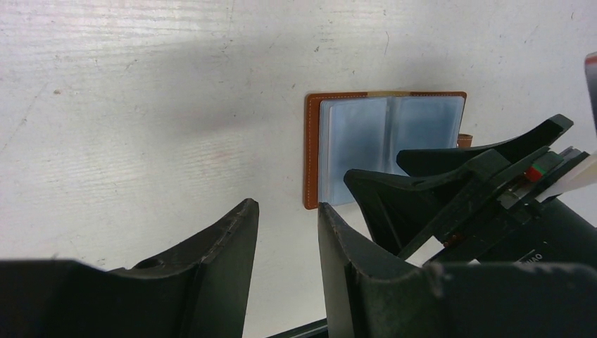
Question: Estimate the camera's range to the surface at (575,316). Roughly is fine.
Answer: 0.03 metres.

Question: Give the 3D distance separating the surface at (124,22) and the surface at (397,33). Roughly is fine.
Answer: 0.21 metres.

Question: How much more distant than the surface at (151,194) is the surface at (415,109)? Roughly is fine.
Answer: 0.04 metres.

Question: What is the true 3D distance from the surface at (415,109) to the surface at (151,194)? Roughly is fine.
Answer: 0.23 metres.

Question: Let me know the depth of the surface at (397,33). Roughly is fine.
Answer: 0.26 metres.

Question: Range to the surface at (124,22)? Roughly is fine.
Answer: 0.19 metres.

